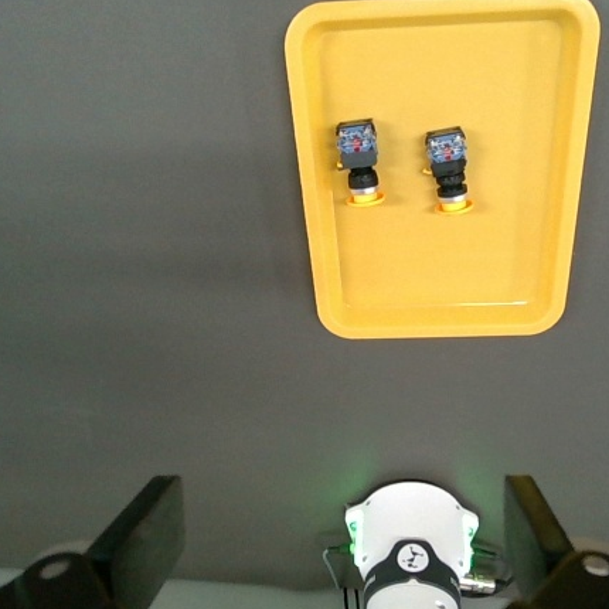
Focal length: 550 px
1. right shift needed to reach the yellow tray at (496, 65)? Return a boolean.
True
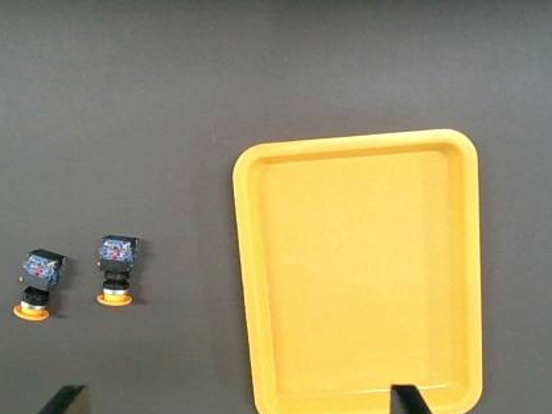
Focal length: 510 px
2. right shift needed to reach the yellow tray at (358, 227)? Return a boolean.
True
